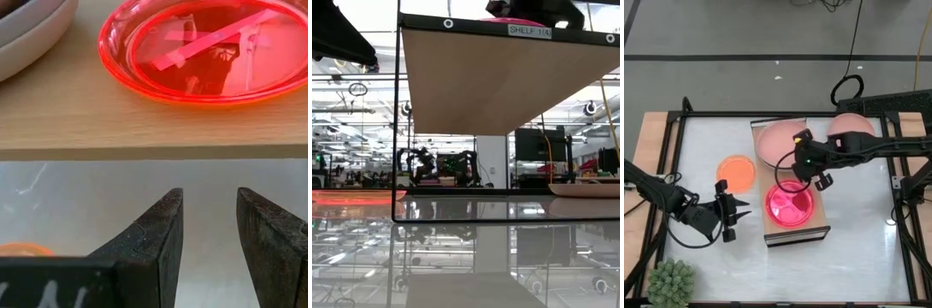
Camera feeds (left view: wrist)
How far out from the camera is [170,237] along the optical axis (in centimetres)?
7.4

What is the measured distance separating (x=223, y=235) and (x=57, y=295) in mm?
238

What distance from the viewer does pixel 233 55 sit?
0.572ft

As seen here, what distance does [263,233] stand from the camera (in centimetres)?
7.4

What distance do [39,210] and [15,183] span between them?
0.06 metres

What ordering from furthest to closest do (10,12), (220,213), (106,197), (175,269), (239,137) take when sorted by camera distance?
(106,197)
(220,213)
(10,12)
(239,137)
(175,269)

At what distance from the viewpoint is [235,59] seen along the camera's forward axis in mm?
172

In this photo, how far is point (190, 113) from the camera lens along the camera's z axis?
0.502 feet

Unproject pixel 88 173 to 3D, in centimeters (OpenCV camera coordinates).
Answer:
(-7.4, 2.2, 33.3)

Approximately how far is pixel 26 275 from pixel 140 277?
1.9 cm

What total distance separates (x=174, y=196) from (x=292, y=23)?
161 millimetres

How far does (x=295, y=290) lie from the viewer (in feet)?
0.19

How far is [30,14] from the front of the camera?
0.17 m

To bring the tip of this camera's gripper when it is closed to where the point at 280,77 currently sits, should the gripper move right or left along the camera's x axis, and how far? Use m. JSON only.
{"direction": "right", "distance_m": 0.050}

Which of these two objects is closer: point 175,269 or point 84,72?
point 175,269

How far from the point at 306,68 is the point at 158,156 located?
3.74 inches

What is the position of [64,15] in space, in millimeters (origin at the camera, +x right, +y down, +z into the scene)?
(-59, -94, 195)

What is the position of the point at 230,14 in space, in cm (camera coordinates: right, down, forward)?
(5.9, -10.7, 20.6)

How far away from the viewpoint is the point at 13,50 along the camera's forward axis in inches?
6.76

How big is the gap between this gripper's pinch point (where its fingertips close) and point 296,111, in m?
0.07

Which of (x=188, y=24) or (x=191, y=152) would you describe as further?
(x=188, y=24)

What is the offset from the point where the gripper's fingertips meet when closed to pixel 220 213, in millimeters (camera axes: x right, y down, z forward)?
(43, 39, 160)

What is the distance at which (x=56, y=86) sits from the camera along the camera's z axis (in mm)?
193

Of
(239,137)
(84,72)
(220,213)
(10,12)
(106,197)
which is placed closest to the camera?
(239,137)

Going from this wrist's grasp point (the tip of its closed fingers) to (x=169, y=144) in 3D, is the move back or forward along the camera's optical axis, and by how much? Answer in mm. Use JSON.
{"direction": "forward", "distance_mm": 36}

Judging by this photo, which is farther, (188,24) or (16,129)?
(188,24)

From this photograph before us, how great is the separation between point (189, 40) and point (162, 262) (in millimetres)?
168
